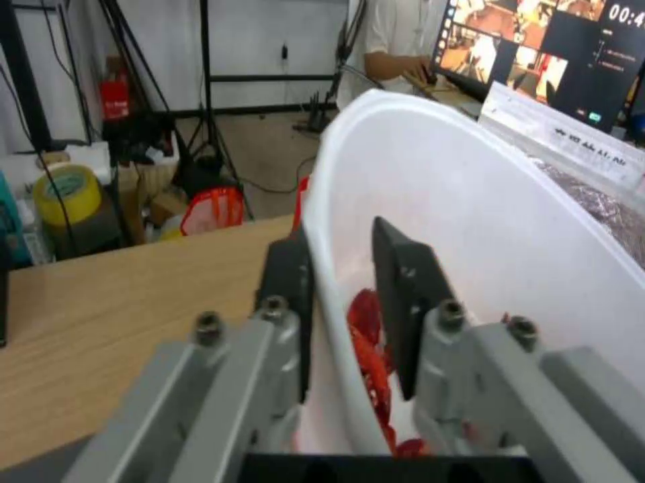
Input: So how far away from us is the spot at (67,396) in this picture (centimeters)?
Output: 39.9
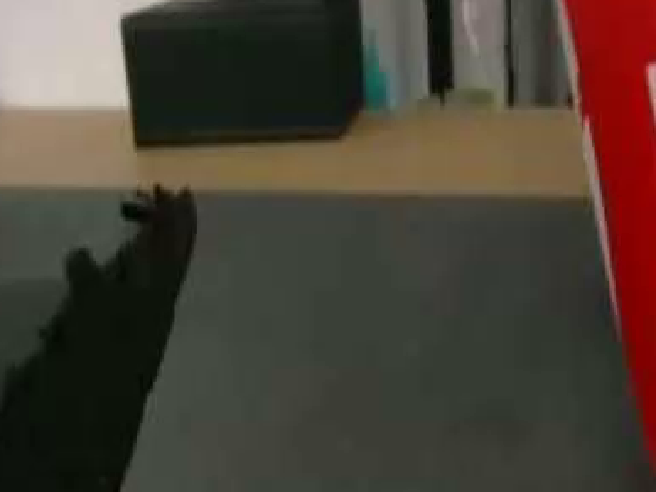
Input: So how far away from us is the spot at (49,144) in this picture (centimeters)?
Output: 86.6
